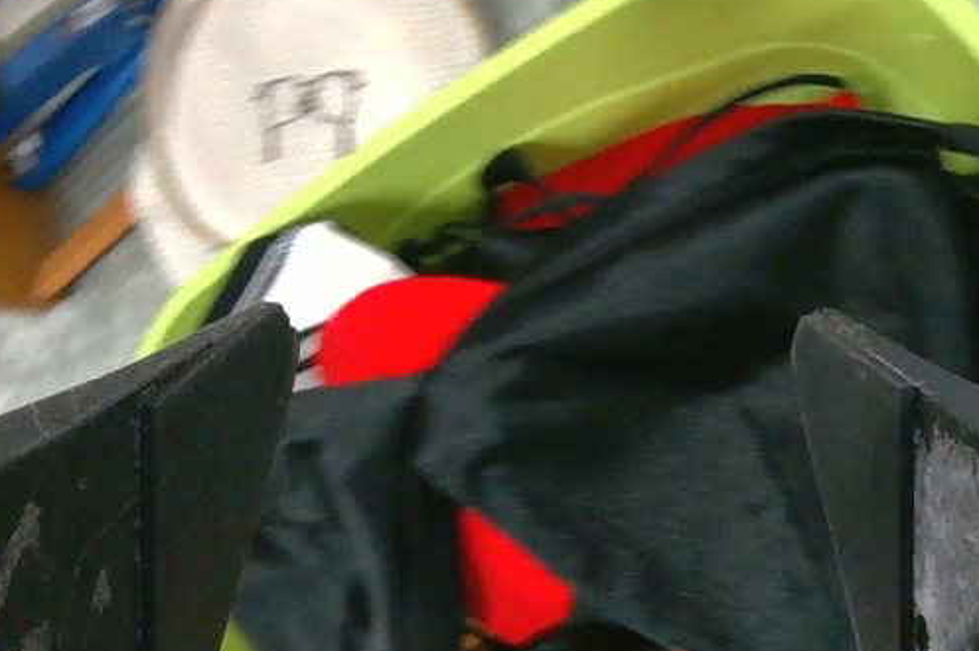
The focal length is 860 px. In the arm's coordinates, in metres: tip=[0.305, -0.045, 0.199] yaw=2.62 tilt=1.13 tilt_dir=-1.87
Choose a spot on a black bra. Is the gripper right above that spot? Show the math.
Black bra: pixel (753, 322)
Going straight down, the gripper lands at: (704, 351)
Offset right in the image: about 0.013 m
Offset up in the image: about 0.007 m
Image right, in the arm's axes = (cos(yaw), sin(yaw)) = (cos(2.62), sin(2.62)) = (-0.867, 0.498)
Image up, in the arm's axes = (-sin(yaw), cos(yaw)) = (-0.498, -0.867)
Move = offset right * image right + offset up * image up = 0.013 * (-0.867, 0.498) + 0.007 * (-0.498, -0.867) = (-0.015, 0.000) m
New position = tip + move = (0.305, -0.045) + (-0.015, 0.000) = (0.290, -0.045) m
Length of the move = sqrt((-0.015)^2 + 0.000^2) = 0.015 m
Lined up (within 0.02 m)? 0.015 < 0.02, so yes
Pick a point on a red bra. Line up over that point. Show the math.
Red bra: pixel (403, 330)
Going straight down, the gripper lands at: (704, 351)
Offset right in the image: about -0.096 m
Offset up in the image: about 0.009 m
Image right, in the arm's axes = (cos(yaw), sin(yaw)) = (cos(2.62), sin(2.62)) = (-0.867, 0.498)
Image up, in the arm's axes = (-sin(yaw), cos(yaw)) = (-0.498, -0.867)
Move = offset right * image right + offset up * image up = -0.096 * (-0.867, 0.498) + 0.009 * (-0.498, -0.867) = (0.079, -0.056) m
New position = tip + move = (0.305, -0.045) + (0.079, -0.056) = (0.384, -0.101) m
Length of the move = sqrt(0.079^2 + (-0.056)^2) = 0.097 m
Already lined up (within 0.02 m)? 0.097 >= 0.02, so no
